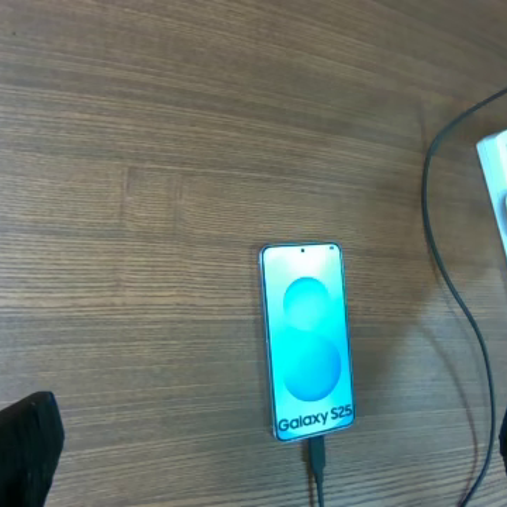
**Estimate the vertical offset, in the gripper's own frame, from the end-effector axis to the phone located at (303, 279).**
down: 102 mm

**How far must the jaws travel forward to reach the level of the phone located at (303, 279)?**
around 239 mm

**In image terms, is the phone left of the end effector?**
nope

